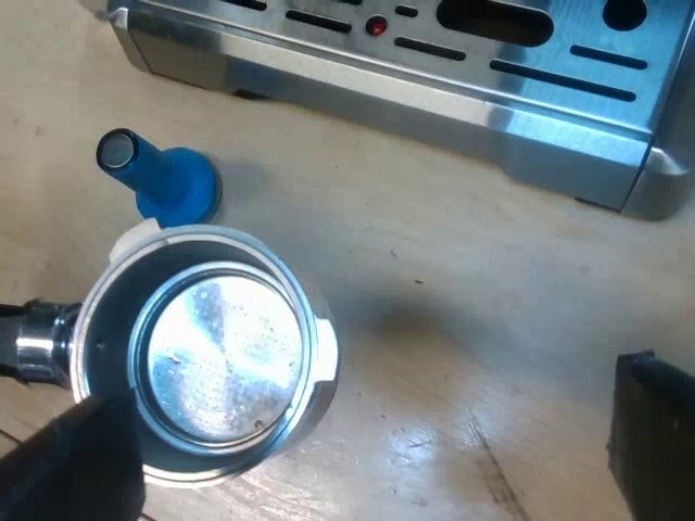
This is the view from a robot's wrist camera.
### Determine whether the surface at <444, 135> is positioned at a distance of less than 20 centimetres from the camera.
Nope.

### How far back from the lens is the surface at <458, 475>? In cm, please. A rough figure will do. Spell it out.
Thirty-three centimetres.

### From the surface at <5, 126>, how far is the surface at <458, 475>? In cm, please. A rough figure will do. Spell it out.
Thirty-six centimetres.

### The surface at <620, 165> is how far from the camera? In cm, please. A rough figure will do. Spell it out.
Thirty centimetres.

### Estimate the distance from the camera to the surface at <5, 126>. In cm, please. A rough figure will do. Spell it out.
Forty-four centimetres.

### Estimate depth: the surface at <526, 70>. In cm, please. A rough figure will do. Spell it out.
Thirty-one centimetres.

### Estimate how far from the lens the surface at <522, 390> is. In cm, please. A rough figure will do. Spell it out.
Thirty-three centimetres.

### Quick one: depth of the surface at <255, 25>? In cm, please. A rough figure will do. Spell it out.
Thirty-five centimetres.

